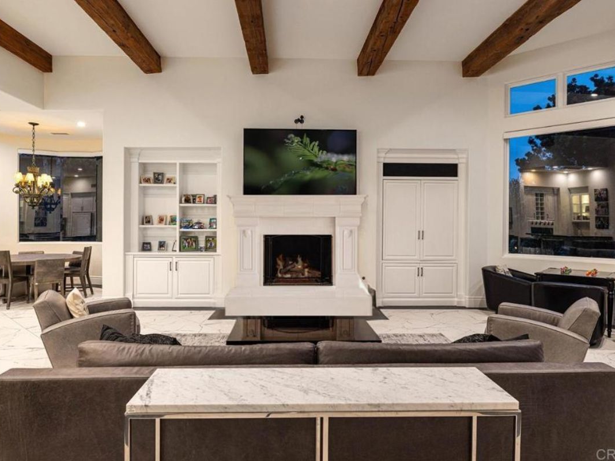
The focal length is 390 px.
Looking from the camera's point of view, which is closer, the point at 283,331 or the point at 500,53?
the point at 283,331

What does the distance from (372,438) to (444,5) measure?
4.67 meters

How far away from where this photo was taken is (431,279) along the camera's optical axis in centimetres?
622

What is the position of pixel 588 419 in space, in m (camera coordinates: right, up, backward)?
(1.23, -0.83, -1.72)

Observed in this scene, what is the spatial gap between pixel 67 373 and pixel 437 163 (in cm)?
578

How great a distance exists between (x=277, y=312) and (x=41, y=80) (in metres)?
4.98

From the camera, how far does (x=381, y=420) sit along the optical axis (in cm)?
150

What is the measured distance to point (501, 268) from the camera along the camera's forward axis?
5.74 metres

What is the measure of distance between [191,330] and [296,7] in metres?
4.06

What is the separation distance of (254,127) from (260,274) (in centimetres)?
226

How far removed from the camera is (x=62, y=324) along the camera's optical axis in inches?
108

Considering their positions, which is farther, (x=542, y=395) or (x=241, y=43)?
(x=241, y=43)

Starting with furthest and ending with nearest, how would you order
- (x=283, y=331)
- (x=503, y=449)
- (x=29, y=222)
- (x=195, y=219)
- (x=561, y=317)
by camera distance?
(x=29, y=222) > (x=195, y=219) > (x=283, y=331) > (x=561, y=317) > (x=503, y=449)

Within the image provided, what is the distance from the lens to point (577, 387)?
1.71 meters

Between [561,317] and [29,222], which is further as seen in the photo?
[29,222]

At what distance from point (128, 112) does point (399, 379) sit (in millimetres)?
5879

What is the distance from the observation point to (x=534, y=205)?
5.93 metres

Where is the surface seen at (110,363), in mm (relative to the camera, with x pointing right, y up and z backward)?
(-916, -619, -1779)

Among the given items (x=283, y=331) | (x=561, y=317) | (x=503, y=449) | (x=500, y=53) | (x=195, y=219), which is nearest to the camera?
(x=503, y=449)

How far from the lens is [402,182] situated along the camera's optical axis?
620 cm

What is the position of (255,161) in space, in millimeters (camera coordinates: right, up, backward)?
(-789, 1044, -5842)

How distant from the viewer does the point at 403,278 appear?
6.22m

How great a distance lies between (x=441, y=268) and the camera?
622cm
